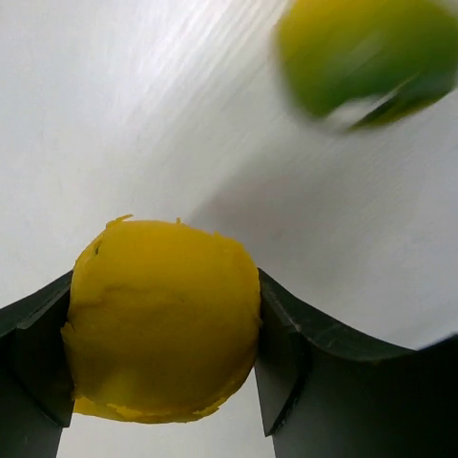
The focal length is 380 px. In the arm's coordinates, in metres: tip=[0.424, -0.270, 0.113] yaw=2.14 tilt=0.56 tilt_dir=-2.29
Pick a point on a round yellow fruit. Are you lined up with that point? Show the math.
Round yellow fruit: at (161, 335)
Spot straight below the gripper: (169, 274)
Error right in the picture ≈ 0.009 m (measured parallel to the ground, though from here the point appears left of the landing spot)
Error up in the picture ≈ 0.006 m (measured parallel to the ground, though from here the point appears below the landing spot)
Picture right, in the arm's axes = (cos(yaw), sin(yaw)) = (cos(2.14), sin(2.14)) = (-0.539, 0.842)
Picture up, in the arm's axes = (-sin(yaw), cos(yaw)) = (-0.842, -0.539)
Move = error right × picture right + error up × picture up = 0.009 × (-0.539, 0.842) + 0.006 × (-0.842, -0.539) = (-0.010, 0.004) m
Goal = tip + move = (0.424, -0.270) + (-0.010, 0.004) = (0.414, -0.266) m
Distance to move = √((-0.010)² + 0.004²) = 0.011 m
Lined up (within 0.02 m)? 0.011 < 0.02, so yes
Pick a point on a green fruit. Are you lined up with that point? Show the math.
Green fruit: at (371, 57)
Spot straight below the gripper: (169, 274)
Error right in the picture ≈ 0.074 m
Error up in the picture ≈ 0.081 m
Picture right, in the arm's axes = (cos(yaw), sin(yaw)) = (cos(2.14), sin(2.14)) = (-0.539, 0.842)
Picture up, in the arm's axes = (-sin(yaw), cos(yaw)) = (-0.842, -0.539)
Move = error right × picture right + error up × picture up = 0.074 × (-0.539, 0.842) + 0.081 × (-0.842, -0.539) = (-0.108, 0.019) m
Goal = tip + move = (0.424, -0.270) + (-0.108, 0.019) = (0.316, -0.251) m
Distance to move = √((-0.108)² + 0.019²) = 0.110 m
Lined up (within 0.02 m)? 0.110 ≥ 0.02, so no
